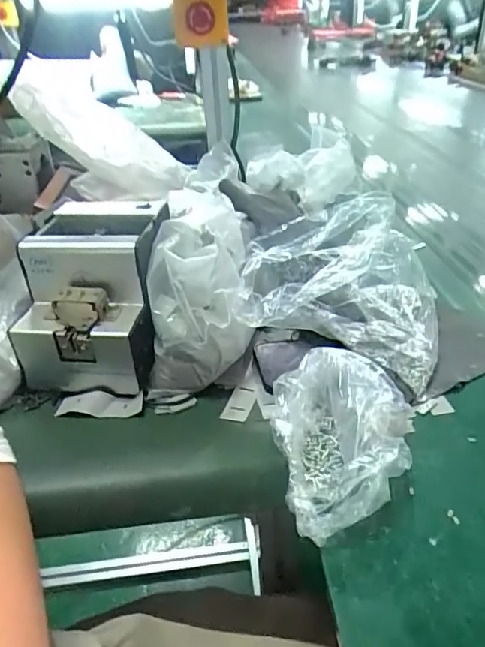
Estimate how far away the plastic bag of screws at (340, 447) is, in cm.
42.8
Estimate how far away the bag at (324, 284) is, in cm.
57.3
